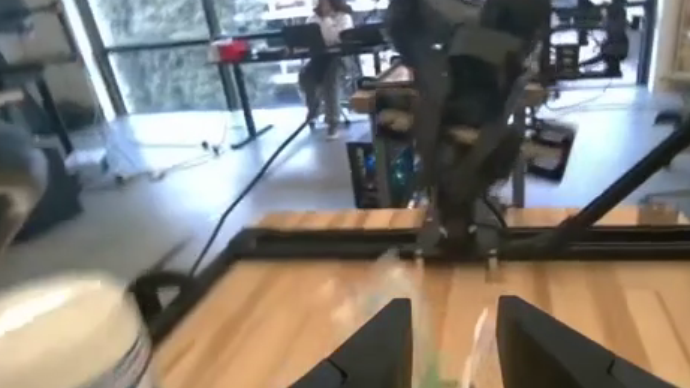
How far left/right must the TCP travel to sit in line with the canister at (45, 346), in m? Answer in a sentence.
Relative to the jaws, the side-to-side position of the canister at (45, 346) is 0.214 metres left.
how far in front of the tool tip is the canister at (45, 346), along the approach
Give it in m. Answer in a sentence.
Looking down the gripper's axis, the fingertips are behind the canister at (45, 346) by 0.129 metres.
